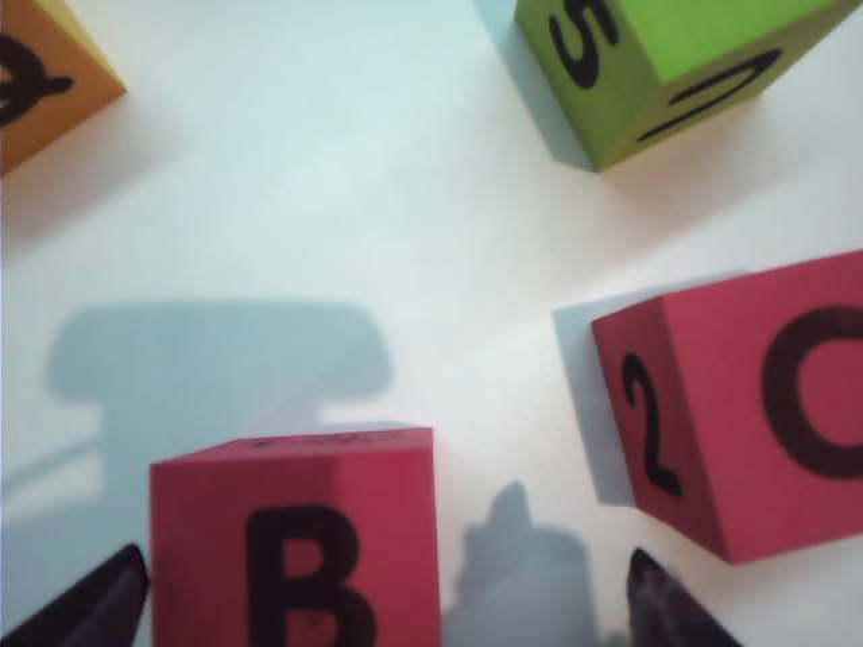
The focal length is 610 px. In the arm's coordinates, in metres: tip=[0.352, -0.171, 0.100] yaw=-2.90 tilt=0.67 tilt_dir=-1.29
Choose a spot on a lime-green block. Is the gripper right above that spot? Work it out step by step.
Lime-green block: at (639, 70)
Spot straight below the gripper: (392, 552)
Offset right in the picture: about 0.045 m
Offset up in the picture: about 0.092 m
Picture right, in the arm's axes = (cos(yaw), sin(yaw)) = (cos(-2.90), sin(-2.90)) = (-0.971, -0.239)
Picture up, in the arm's axes = (-sin(yaw), cos(yaw)) = (0.239, -0.971)
Move = offset right * picture right + offset up * picture up = 0.045 * (-0.971, -0.239) + 0.092 * (0.239, -0.971) = (-0.022, -0.100) m
Goal = tip + move = (0.352, -0.171) + (-0.022, -0.100) = (0.330, -0.271) m
Length of the move = sqrt((-0.022)^2 + (-0.100)^2) = 0.102 m
Lined up (within 0.02 m)? 0.102 >= 0.02, so no
